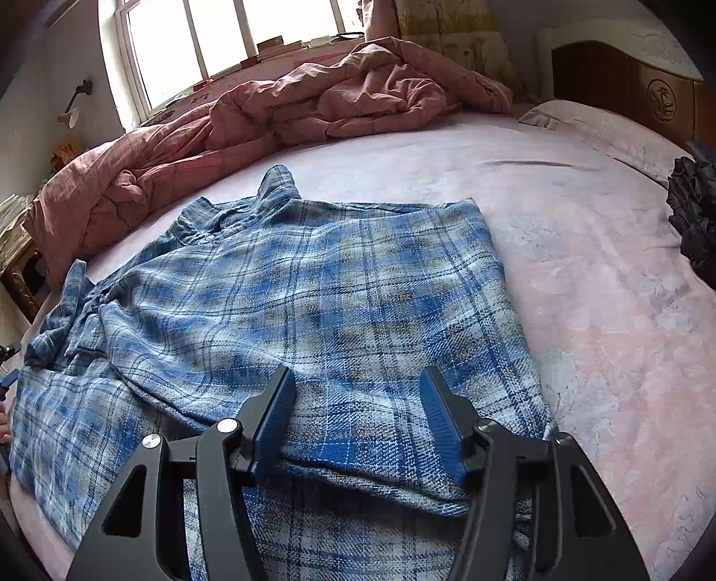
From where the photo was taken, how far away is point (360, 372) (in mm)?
123

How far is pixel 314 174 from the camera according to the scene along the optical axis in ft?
1.297

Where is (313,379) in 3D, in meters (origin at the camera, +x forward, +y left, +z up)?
(0.121, 0.020, -0.036)

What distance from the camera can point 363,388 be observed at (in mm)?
116

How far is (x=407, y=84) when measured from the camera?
0.522 metres

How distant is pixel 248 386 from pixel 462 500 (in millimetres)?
109

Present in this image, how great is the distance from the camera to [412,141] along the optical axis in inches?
17.38

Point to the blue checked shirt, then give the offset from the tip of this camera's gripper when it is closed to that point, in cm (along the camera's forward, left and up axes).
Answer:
(285,295), offset (4.5, 4.7, 4.0)

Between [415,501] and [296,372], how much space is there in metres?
0.080

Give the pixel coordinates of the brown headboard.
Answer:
(635, 94)

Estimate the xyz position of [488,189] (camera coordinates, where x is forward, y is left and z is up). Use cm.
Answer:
(26.6, -14.9, 12.5)

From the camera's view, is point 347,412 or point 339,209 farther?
point 339,209

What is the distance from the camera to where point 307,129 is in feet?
1.799

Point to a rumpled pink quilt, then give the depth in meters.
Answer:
[313,108], 0.548 meters

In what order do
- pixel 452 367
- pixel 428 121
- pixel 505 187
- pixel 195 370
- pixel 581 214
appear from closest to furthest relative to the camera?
1. pixel 452 367
2. pixel 195 370
3. pixel 581 214
4. pixel 505 187
5. pixel 428 121

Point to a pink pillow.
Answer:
[603, 129]

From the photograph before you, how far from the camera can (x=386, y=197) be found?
0.291 metres

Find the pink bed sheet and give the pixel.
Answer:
(603, 277)

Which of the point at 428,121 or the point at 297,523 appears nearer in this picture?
the point at 297,523

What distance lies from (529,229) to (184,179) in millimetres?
656

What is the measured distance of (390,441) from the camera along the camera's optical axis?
8.7cm

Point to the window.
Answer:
(223, 39)

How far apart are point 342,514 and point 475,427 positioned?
0.191 feet
